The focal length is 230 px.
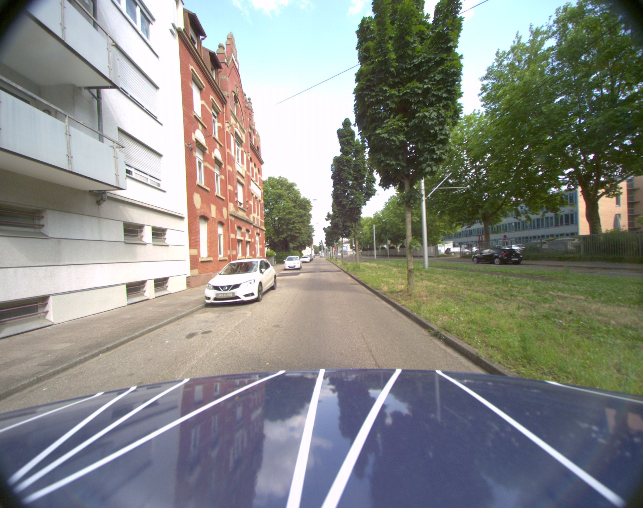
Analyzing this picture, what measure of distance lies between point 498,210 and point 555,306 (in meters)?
27.3

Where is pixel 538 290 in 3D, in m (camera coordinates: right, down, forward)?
(7.15, 1.11, 7.48)

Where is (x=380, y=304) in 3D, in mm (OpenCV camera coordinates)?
(1882, 1572, 7388)

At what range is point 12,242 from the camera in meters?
4.77

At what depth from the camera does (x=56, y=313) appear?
5512 millimetres

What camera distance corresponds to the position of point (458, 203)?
98.4 feet

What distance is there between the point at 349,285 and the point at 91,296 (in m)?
9.79

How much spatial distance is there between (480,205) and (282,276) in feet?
85.8

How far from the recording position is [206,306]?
711cm

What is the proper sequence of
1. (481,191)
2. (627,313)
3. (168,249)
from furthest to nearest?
1. (481,191)
2. (168,249)
3. (627,313)

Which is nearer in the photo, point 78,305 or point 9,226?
point 9,226

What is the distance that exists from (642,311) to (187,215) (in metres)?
15.2

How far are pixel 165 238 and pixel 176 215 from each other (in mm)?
1356

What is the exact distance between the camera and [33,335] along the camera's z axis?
5036 mm

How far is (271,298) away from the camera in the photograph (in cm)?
907

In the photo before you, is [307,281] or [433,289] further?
[307,281]

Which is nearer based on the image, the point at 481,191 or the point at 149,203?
the point at 149,203

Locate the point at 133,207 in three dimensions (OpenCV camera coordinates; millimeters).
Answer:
(-6576, -1702, 7839)

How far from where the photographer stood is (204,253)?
13.0 meters

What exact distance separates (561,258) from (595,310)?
1877cm

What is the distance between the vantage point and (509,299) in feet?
21.5

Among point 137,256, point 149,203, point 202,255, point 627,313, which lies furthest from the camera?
point 202,255

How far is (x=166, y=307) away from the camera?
25.5 feet
